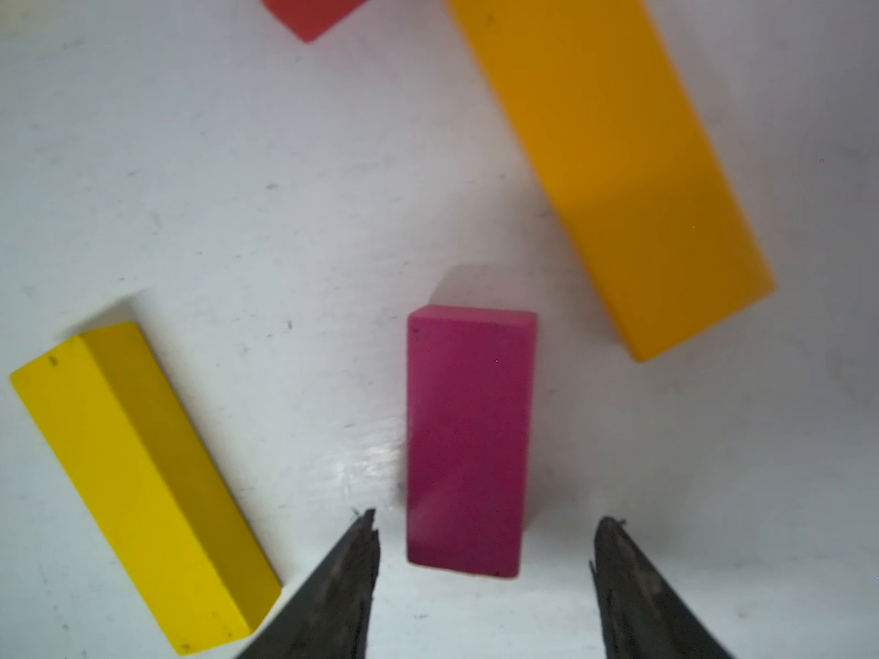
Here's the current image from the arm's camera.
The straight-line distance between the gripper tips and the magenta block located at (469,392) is 4.1 centimeters.
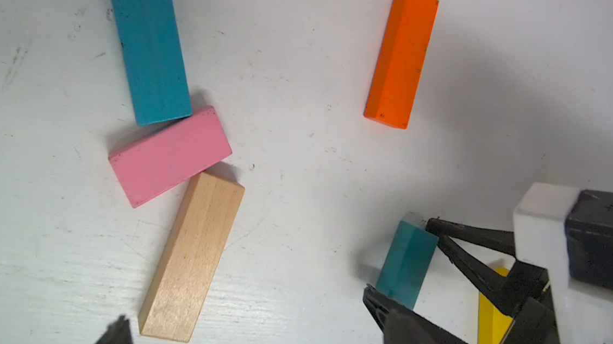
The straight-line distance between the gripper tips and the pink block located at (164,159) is 11.6 centimeters.
